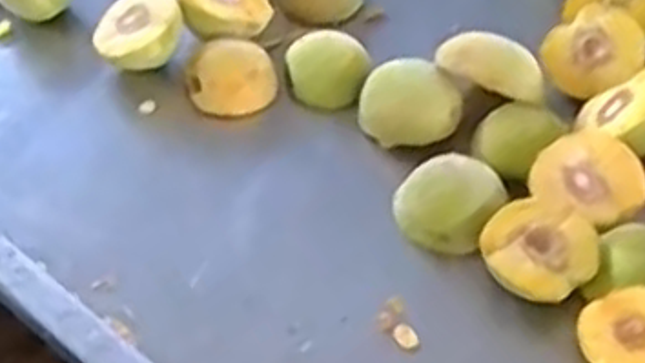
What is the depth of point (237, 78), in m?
0.664
